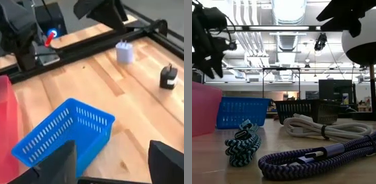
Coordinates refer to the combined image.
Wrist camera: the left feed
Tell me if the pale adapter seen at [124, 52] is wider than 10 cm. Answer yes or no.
no
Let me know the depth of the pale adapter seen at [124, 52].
It's roughly 57.2 cm from the lens.
